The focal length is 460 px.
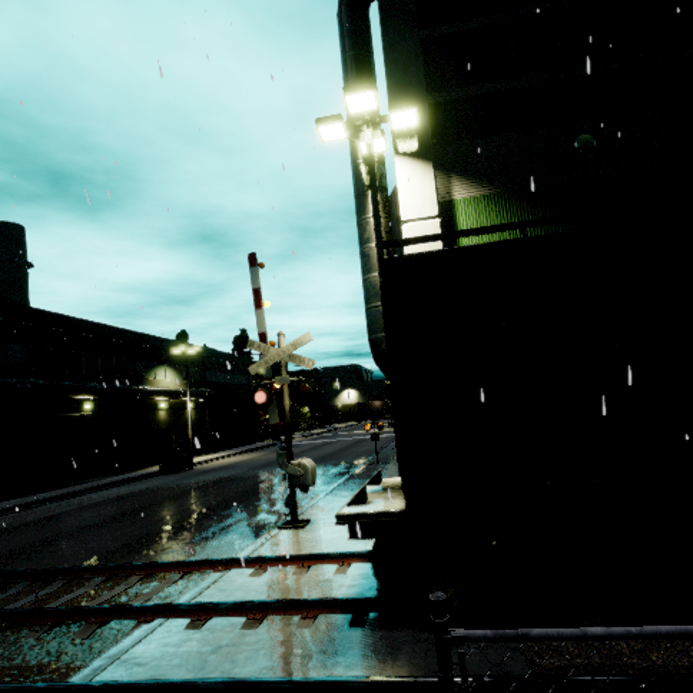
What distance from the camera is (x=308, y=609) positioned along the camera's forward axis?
6508 millimetres

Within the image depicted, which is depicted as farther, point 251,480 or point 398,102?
point 251,480

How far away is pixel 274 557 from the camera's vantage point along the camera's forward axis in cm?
885

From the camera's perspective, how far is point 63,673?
5964 mm

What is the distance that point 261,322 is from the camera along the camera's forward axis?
508 inches

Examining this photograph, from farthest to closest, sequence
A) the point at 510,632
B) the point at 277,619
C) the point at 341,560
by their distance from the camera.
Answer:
the point at 341,560 > the point at 277,619 > the point at 510,632

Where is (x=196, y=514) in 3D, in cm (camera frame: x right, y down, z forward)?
(-530, 600, 1653)

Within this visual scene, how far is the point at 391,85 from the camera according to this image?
12.1m

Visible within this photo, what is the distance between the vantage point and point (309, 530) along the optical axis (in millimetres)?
11428

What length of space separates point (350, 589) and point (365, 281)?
7.86 meters

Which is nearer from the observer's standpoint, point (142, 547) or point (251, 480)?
point (142, 547)

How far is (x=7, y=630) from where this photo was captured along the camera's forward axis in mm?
7496

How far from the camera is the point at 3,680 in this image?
590cm

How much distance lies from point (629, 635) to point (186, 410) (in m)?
46.2

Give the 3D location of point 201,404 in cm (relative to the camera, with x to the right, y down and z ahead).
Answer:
(-1461, 591, 4720)

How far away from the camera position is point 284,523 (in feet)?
39.8

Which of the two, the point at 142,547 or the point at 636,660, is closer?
the point at 636,660

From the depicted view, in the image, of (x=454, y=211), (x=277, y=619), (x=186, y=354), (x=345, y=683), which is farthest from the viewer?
(x=186, y=354)

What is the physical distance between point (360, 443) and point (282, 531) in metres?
33.0

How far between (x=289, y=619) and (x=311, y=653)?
3.61 ft

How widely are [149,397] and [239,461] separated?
28.7ft

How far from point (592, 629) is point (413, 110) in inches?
449

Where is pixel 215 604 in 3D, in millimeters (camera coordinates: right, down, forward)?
(-1935, 3844, 6850)
